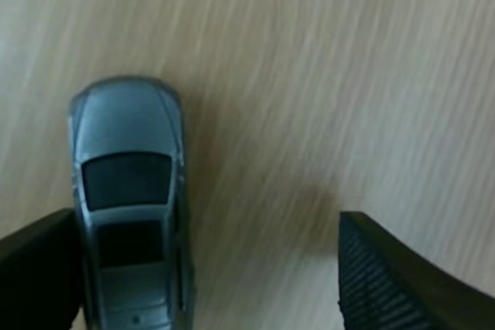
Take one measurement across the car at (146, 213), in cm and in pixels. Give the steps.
True span ≈ 2.6 cm
Edge pixels: (77, 219), (188, 211)
Apparent span = √((188 − 77)² + (219 − 211)²) = 111 px
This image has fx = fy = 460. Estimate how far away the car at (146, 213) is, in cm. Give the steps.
Depth = focal length × true span / apparent span = 460 × 2.6 / 111 = 10.8 cm
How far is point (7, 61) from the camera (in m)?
0.11
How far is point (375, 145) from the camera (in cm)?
12.3
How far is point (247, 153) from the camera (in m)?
0.12
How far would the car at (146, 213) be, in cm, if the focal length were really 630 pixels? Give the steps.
Depth = focal length × true span / apparent span = 630 × 2.6 / 111 = 14.8 cm
